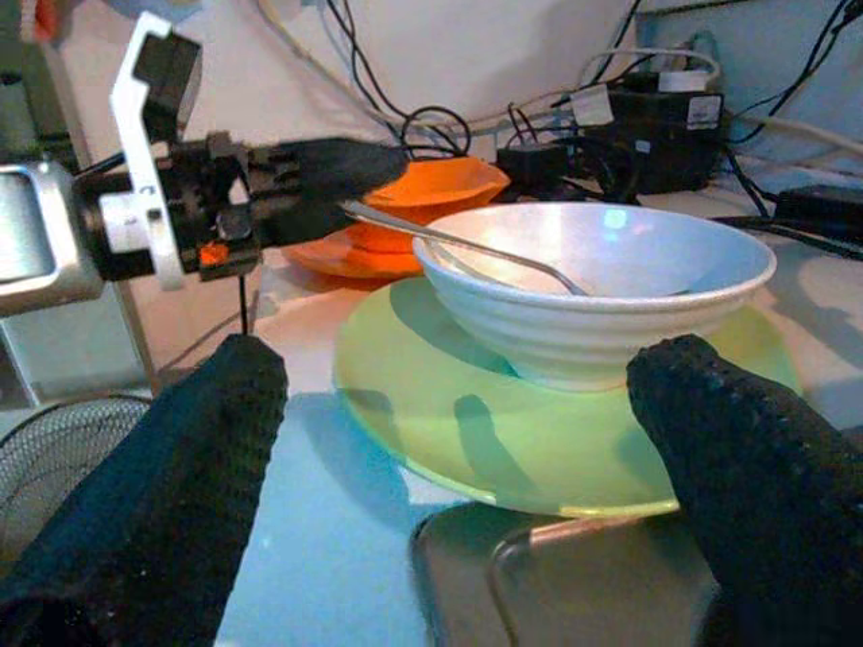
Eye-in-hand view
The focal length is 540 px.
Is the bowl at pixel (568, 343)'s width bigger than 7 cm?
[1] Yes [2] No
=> 1
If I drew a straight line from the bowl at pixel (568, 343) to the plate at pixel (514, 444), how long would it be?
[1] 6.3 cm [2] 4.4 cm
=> 2
